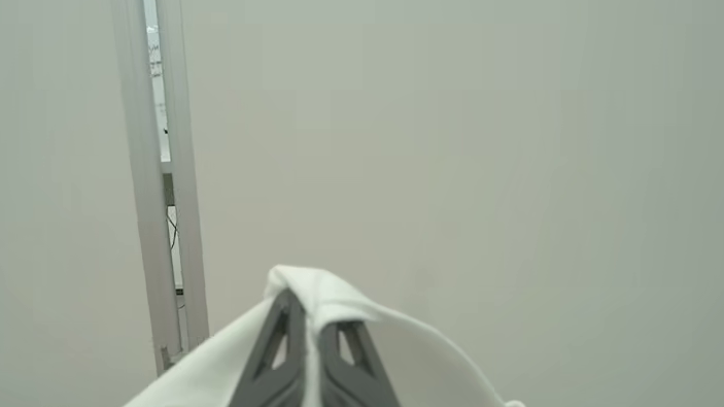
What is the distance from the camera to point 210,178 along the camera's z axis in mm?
662

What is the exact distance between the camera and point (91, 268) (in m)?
0.655

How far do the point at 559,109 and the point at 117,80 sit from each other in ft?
1.857

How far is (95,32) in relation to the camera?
0.634 meters

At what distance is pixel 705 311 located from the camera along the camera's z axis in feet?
2.403

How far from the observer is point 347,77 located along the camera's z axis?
2.188ft

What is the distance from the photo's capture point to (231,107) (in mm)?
656

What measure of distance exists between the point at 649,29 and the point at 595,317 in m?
0.373

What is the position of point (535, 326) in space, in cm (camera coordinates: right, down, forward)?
(23.5, 16.9, 71.4)

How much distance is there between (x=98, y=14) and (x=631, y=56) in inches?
26.48

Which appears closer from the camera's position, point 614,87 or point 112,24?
point 112,24

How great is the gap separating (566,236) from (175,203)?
52.1 centimetres

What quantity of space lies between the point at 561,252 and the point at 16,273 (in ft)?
2.445

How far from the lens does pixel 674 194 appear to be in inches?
28.16

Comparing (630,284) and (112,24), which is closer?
(112,24)

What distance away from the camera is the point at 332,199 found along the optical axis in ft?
2.223

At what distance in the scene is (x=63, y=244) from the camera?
64.9 cm

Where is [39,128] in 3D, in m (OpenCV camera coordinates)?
(-0.425, -0.102, 0.635)

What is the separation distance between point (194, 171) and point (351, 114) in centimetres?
21.8

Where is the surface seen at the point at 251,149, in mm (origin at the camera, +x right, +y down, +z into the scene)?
(-144, -69, 663)
